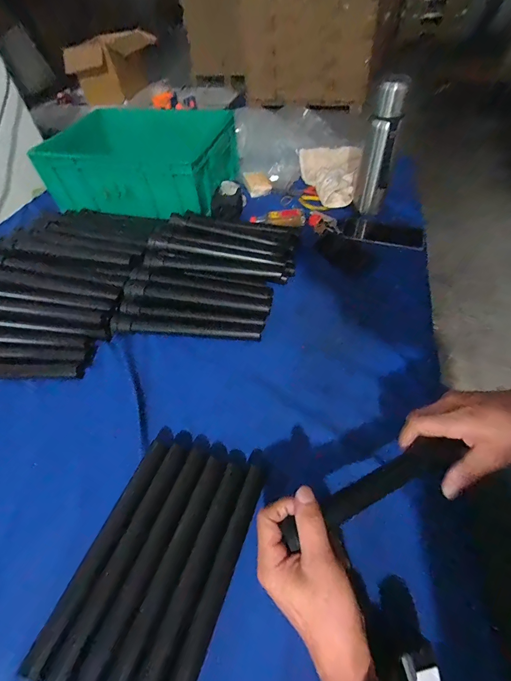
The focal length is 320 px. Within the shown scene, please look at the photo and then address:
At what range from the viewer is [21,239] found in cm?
61.6

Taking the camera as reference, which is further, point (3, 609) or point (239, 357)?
point (239, 357)

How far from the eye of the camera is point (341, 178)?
0.78 meters

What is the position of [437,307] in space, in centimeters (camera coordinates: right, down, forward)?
(84.3, -15.5, 148.2)

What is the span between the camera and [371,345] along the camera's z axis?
509 mm

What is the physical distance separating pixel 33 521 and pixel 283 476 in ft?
1.01

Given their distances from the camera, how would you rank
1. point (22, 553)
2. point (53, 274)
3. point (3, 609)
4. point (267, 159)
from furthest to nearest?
point (267, 159)
point (53, 274)
point (22, 553)
point (3, 609)

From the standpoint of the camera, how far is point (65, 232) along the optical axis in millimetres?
640

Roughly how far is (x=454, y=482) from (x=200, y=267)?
488mm

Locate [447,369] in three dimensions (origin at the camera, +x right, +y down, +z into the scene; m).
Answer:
(0.762, 0.115, 1.273)

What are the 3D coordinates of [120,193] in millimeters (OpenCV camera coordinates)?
(-314, -342, 751)

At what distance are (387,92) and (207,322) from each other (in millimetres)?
538

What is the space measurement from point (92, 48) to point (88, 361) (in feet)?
4.77

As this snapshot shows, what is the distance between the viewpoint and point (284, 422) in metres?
0.44

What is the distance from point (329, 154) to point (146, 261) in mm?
593

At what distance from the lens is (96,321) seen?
546 millimetres

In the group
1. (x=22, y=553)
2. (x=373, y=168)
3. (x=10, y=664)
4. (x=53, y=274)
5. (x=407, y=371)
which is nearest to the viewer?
(x=10, y=664)

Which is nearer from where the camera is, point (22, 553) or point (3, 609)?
point (3, 609)

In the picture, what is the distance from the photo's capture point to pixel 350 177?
0.78m

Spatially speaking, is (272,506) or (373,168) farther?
(373,168)

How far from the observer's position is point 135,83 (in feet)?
4.45

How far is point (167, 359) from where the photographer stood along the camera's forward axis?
0.52m

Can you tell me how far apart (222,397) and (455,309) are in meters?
1.40
